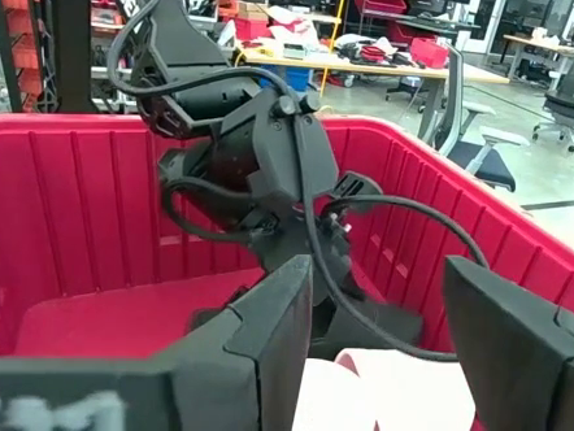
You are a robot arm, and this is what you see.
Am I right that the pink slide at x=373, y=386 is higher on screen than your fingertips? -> no
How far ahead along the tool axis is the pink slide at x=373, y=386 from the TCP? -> 172 mm
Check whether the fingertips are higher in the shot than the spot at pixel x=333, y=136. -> no
